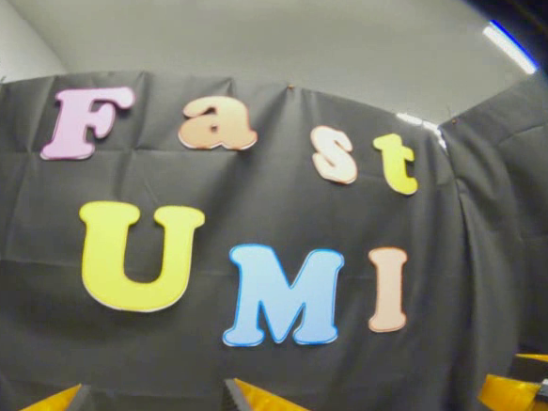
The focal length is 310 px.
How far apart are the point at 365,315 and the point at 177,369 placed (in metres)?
0.606

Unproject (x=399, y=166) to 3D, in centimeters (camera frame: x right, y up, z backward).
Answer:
(52.5, 19.2, -114.6)

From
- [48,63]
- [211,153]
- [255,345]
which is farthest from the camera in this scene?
[48,63]

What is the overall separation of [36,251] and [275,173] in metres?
0.794

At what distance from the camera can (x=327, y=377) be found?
2.510ft

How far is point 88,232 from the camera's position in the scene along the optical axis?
2.361 ft

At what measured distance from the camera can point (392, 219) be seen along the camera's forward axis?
1.070 metres

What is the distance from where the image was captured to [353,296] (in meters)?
0.913

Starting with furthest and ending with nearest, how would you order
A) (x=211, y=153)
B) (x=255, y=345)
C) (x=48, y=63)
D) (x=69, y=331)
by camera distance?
(x=48, y=63) > (x=211, y=153) > (x=255, y=345) > (x=69, y=331)

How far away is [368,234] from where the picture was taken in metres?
1.011

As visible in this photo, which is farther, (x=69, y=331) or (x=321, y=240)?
(x=321, y=240)

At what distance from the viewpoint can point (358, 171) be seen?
109.7 cm

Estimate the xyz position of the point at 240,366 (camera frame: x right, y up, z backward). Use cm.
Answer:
(-6.2, -50.7, -73.6)

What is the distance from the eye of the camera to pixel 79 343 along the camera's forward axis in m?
0.596

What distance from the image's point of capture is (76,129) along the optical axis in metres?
0.821

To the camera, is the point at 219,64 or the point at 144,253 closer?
the point at 144,253

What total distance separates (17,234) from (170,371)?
661mm

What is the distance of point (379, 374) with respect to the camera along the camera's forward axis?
30.51 inches

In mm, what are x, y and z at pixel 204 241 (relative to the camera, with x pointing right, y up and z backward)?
(-198, -116, -832)

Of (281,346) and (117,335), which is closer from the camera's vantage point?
(117,335)

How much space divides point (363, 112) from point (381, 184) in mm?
375

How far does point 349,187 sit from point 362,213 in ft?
0.349

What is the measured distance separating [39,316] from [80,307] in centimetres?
13.1
